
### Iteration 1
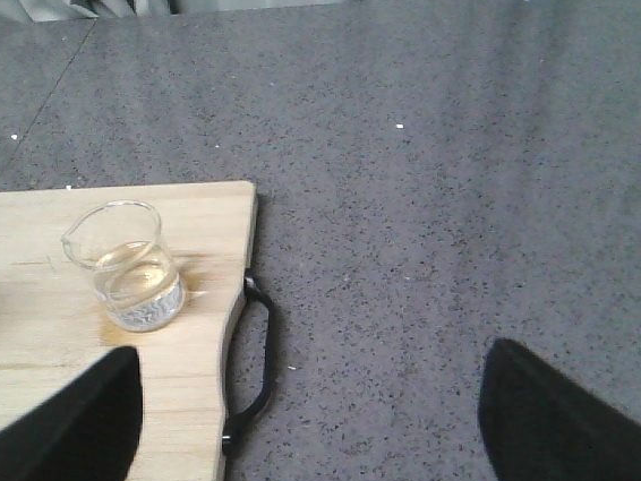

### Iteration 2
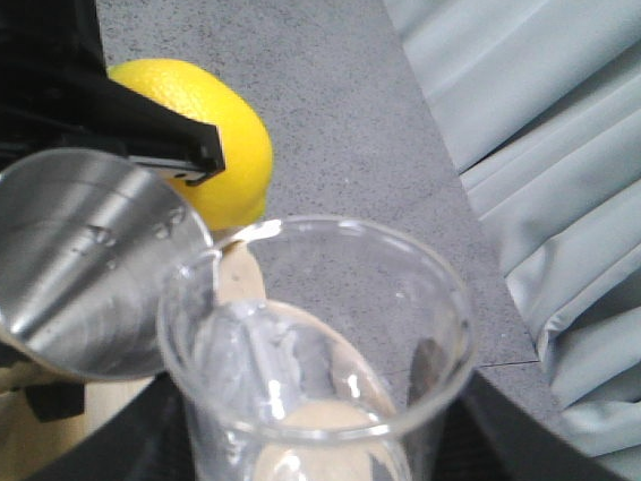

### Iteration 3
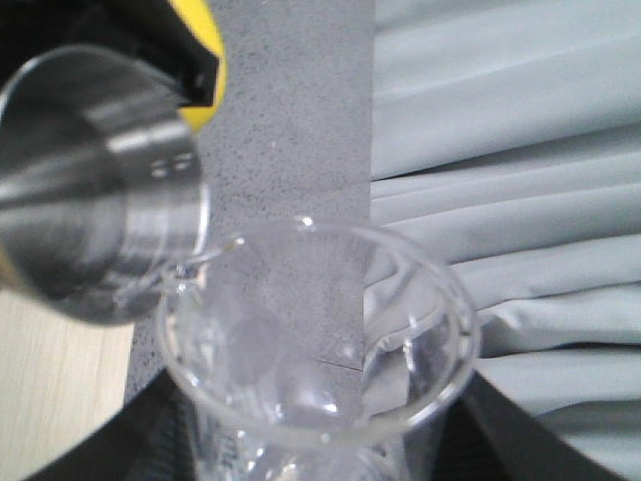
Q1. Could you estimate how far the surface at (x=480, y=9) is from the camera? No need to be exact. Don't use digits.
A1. six hundred thirty-three millimetres

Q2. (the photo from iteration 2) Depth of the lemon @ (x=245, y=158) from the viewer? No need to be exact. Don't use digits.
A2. two hundred thirty-six millimetres

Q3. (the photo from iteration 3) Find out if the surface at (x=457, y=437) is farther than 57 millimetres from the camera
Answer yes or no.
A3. yes

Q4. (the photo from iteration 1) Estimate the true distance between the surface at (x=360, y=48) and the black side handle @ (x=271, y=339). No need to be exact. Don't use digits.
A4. three hundred fifty-five millimetres

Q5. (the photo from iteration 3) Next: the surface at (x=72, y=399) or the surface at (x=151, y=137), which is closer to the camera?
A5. the surface at (x=151, y=137)

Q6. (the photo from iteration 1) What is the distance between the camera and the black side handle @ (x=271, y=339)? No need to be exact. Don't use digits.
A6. three hundred eighteen millimetres

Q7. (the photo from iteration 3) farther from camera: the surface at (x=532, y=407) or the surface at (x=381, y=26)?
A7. the surface at (x=381, y=26)

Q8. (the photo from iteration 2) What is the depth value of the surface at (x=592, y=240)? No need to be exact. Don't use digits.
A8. four hundred eighty-one millimetres

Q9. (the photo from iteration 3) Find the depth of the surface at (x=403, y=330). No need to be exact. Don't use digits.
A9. one hundred eight millimetres

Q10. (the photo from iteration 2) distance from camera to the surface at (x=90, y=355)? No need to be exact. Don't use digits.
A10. one hundred seven millimetres

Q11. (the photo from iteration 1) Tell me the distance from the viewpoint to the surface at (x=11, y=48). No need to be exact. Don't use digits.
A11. six hundred twelve millimetres

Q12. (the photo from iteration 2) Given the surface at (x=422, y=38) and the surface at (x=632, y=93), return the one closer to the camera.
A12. the surface at (x=632, y=93)

